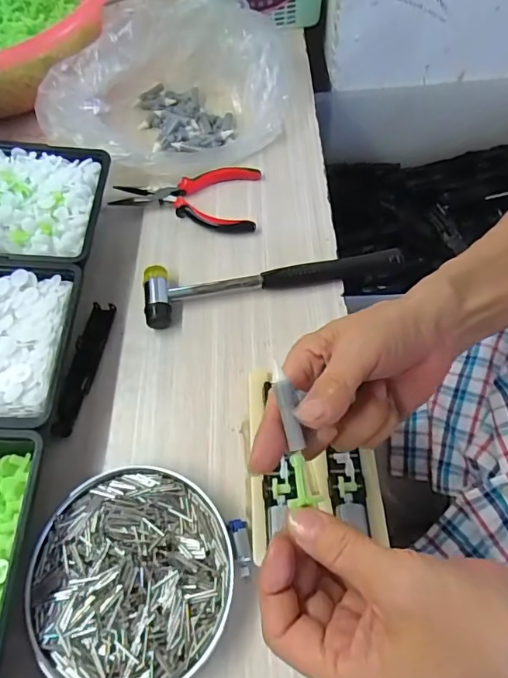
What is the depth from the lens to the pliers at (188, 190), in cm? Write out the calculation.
Edges: (107, 204), (261, 174)
True size across the view ~ 16.5 cm
Size in the image = sqrt((261 - 107)**2 + (204 - 174)**2) = 157 px
Focal length ~ 480 px
Distance from the camera = focal length * true size / size in the image = 480 * 16.5 / 157 = 50.4 cm
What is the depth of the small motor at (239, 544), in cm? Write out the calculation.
Edges: (234, 519), (249, 577)
True size across the view ~ 4.1 cm
Size in the image = sqrt((249 - 234)**2 + (577 - 519)**2) = 60 px
Distance from the camera = focal length * true size / size in the image = 480 * 4.1 / 60 = 32.8 cm
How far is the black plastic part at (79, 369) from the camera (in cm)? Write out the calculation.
Edges: (102, 307), (60, 438)
True size across the view ~ 12.0 cm
Size in the image = sqrt((102 - 60)**2 + (438 - 307)**2) = 138 px
Distance from the camera = focal length * true size / size in the image = 480 * 12.0 / 138 = 41.7 cm
